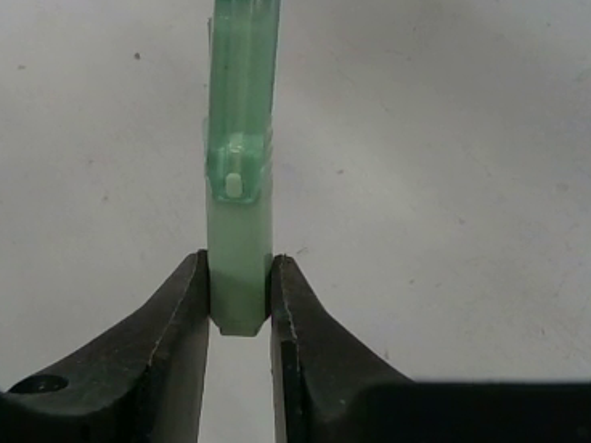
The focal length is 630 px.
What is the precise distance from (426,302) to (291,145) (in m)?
0.114

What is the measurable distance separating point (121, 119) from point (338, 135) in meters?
0.158

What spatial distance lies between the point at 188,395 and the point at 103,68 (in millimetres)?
378

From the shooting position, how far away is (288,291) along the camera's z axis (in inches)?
4.65

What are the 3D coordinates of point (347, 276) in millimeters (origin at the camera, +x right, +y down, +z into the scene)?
(24, 26, 298)

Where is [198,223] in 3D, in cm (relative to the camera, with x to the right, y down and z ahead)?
(-5.4, 0.1, 34.7)

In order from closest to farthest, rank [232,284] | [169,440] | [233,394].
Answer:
1. [169,440]
2. [232,284]
3. [233,394]

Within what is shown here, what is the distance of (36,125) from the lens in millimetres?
442

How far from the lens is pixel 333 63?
34.6 centimetres

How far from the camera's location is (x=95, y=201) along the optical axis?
388mm

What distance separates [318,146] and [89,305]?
0.527ft

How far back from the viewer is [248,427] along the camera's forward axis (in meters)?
0.292

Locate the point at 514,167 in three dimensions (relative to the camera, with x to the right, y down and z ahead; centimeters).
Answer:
(9.7, -2.4, 28.2)

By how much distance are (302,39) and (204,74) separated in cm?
6.7

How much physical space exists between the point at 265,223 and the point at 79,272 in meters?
0.276

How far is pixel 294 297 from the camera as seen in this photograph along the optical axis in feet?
0.375

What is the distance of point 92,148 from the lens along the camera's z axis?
0.407m

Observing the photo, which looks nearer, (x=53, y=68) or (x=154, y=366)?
(x=154, y=366)

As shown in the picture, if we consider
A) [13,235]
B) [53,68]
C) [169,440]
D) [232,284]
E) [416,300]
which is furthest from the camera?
[53,68]

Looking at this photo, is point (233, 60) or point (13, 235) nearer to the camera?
point (233, 60)

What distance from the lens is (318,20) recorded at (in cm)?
36.2

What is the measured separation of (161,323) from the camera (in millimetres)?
99

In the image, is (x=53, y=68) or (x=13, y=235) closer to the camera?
(x=13, y=235)
